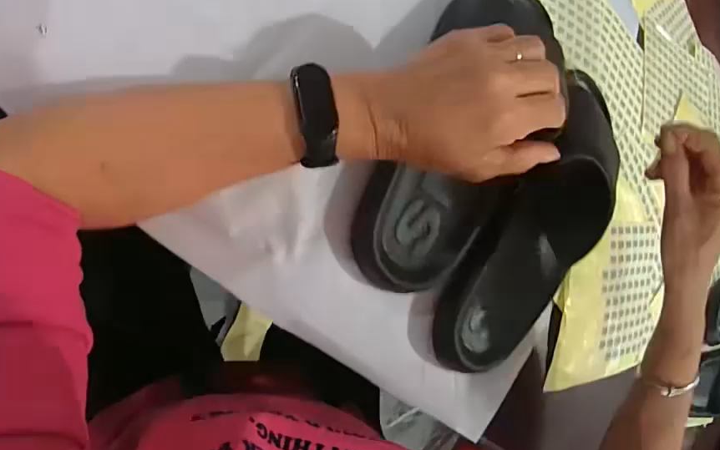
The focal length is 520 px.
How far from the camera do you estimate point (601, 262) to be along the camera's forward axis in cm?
46.9

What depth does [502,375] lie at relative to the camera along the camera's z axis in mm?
425

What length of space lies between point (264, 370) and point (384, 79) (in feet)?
1.065

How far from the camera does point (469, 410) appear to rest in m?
0.412

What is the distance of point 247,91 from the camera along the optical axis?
0.827 feet

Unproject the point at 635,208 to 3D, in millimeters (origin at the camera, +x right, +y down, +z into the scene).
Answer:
(307, -3, 506)

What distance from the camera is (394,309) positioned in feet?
1.211

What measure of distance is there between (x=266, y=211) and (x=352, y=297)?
3.32 inches

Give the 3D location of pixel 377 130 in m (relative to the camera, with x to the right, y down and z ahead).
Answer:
(0.010, -0.052, 0.287)

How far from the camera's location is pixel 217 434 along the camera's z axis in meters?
0.256

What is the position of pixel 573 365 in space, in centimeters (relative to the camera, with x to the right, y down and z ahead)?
(21.6, 14.0, 45.9)

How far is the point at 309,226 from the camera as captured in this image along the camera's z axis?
340mm

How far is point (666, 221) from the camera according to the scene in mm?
318

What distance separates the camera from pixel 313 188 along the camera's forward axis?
0.338 m
